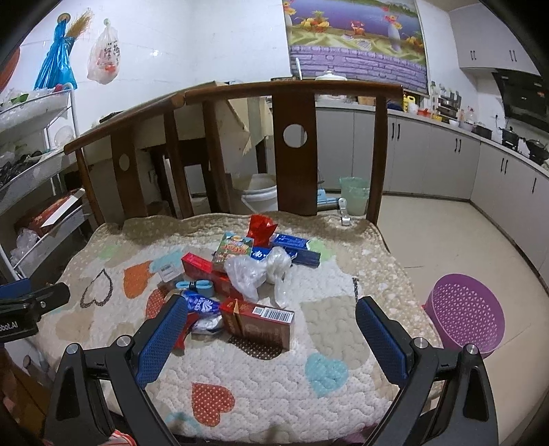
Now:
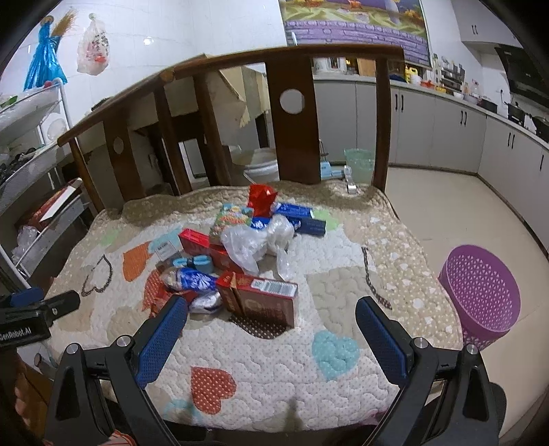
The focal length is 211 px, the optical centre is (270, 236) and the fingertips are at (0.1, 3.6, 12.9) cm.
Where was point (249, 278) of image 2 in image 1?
[250, 305]
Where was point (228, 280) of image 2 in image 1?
[231, 306]
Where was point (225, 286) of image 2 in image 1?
[228, 311]
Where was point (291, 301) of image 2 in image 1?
[288, 327]
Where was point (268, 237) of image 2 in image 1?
[268, 267]
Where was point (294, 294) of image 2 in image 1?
[291, 321]
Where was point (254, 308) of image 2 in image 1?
[253, 331]
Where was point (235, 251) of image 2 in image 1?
[238, 280]
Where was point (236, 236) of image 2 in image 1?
[239, 266]
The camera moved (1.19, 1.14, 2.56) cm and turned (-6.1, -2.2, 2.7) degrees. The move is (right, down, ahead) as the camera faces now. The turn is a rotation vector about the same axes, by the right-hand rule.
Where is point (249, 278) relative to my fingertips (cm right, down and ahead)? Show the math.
In image 1: (250, 305)
Lens distortion: small
Without the rotation = (250, 305) rotated by (6.1, 2.2, -2.7) degrees = (261, 281)
Shift in x = 261 - 249 = 12 px
Pixels from centre = 261 - 270 = -9 px
Depth = (focal length · move right - pixels from centre · move ahead) / shift = (211 · 1.19 - (-9) · 2.56) / 12 = (251.09 - (-23.04)) / 12 = 274.13 / 12 = 22.8 cm
Right of the camera = (x - centre x) · depth / focal length = (249 - 270) · 22.8 / 211 = -2.3 cm
Down from the camera = (y - centre y) · depth / focal length = (278 - 236) · 22.8 / 211 = 4.5 cm
From the fingertips = (right, down, depth) - fingertips = (-2.3, 4.5, 22.8) - (0.1, 3.6, 12.9) = (-2.4, 0.9, 9.9) cm
Between the fingers? no
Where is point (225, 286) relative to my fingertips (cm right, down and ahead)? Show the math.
In image 1: (228, 311)
Lens distortion: small
Without the rotation = (228, 311) rotated by (6.1, 2.2, -2.7) degrees = (240, 288)
Shift in x = 240 - 225 = 15 px
Pixels from centre = 240 - 270 = -30 px
Depth = (focal length · move right - pixels from centre · move ahead) / shift = (211 · 1.19 - (-30) · 2.56) / 15 = (251.09 - (-76.8)) / 15 = 327.89 / 15 = 21.9 cm
Right of the camera ≈ -4.9 cm
Down from the camera ≈ 5.3 cm
From the fingertips = (right, down, depth) - fingertips = (-4.9, 5.3, 21.9) - (0.1, 3.6, 12.9) = (-5.0, 1.7, 9.0) cm
Between the fingers? no
